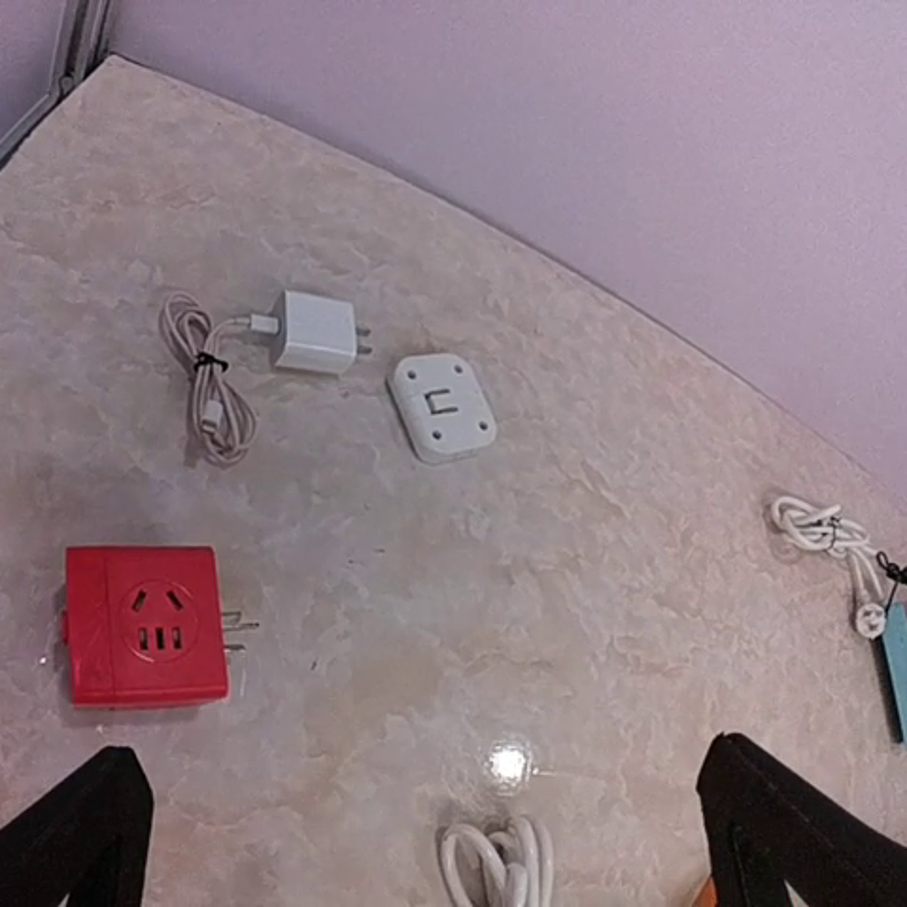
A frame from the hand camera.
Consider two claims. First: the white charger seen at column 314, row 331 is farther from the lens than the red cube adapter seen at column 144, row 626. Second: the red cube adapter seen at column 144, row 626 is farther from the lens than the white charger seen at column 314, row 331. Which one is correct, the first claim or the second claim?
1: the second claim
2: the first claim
2
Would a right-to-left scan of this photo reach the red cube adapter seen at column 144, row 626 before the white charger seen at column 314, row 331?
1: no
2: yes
1
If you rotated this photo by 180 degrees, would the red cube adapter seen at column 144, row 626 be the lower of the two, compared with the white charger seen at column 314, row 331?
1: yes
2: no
2
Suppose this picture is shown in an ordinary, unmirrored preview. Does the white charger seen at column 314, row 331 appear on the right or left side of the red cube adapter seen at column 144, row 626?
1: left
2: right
2
